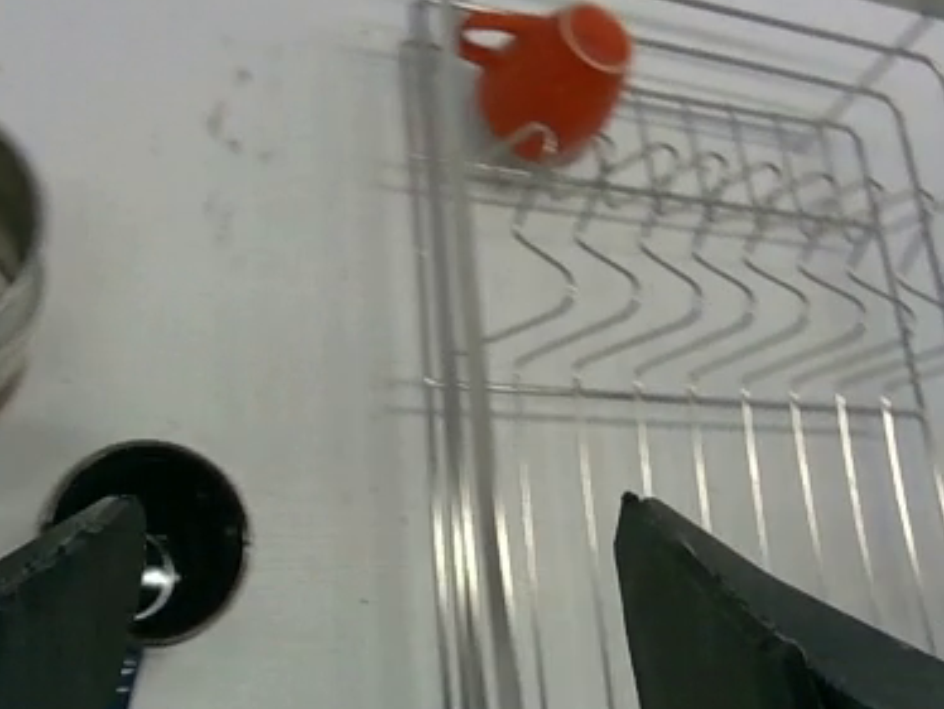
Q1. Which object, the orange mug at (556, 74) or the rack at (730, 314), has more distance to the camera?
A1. The rack.

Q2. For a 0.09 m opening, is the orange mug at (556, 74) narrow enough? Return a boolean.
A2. True

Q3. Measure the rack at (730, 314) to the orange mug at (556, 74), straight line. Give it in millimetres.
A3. 162 mm.

